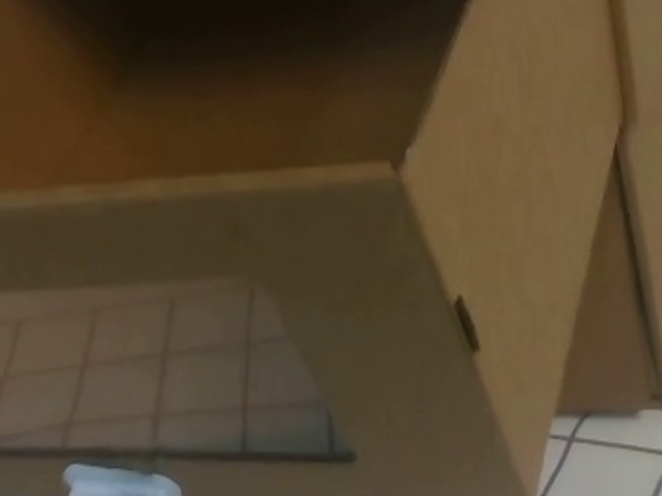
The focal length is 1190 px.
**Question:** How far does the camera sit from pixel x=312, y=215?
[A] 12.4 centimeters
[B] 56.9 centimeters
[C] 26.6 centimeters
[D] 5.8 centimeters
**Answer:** C

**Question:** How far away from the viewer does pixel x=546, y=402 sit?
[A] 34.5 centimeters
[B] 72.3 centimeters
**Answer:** A

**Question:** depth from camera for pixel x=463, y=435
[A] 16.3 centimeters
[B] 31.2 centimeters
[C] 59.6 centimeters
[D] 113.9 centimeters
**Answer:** B

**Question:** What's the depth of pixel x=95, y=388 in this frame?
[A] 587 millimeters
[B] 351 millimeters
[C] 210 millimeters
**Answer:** B

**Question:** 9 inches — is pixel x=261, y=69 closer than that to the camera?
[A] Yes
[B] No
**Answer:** B

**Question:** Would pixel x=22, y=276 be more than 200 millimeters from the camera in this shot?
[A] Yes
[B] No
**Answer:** A

